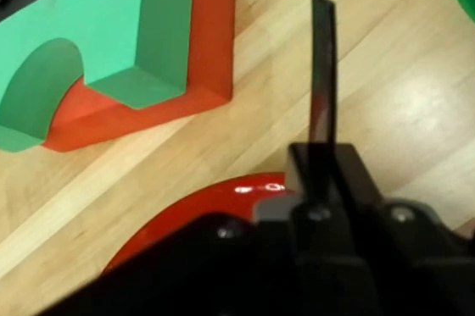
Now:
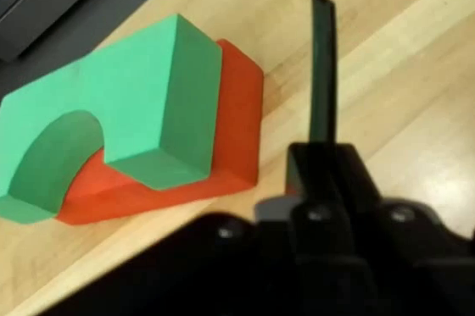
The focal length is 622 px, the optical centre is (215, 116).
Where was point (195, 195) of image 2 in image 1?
[174, 113]
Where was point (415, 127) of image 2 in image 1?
[376, 34]
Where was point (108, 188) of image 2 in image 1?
[91, 112]
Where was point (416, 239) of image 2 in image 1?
on the gripper
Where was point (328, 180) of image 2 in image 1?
on the gripper
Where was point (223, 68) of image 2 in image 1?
out of view
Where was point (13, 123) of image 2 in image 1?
out of view
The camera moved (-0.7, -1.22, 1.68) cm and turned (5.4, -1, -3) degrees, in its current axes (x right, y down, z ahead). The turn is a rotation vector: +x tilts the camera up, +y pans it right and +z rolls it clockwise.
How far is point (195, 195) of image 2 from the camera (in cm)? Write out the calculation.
In image 1: (174, 113)
Lens distortion: small
Without the rotation = (174, 113) rotated by (-5.4, 1, 3) degrees = (183, 170)
Shift in y = 170 - 195 = -25 px
Pixels from centre = 170 - 116 = 54 px
Depth = (focal length * move down - pixels from centre * move ahead) / shift = (622 * (-1.22) - 54 * 1.68) / (-25) = (-758.84 - 90.72) / (-25) = -849.56 / (-25) = 34.0 cm
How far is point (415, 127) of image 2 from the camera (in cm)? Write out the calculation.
In image 1: (376, 34)
Lens distortion: small
Without the rotation = (376, 34) rotated by (-5.4, 1, 3) degrees = (389, 102)
Shift in x = 389 - 415 = -26 px
Pixels from centre = 389 - 215 = 174 px
Depth = (focal length * move right - pixels from centre * move ahead) / shift = (622 * (-0.7) - 174 * 1.68) / (-26) = (-435.4 - 292.32) / (-26) = -727.72 / (-26) = 28.0 cm
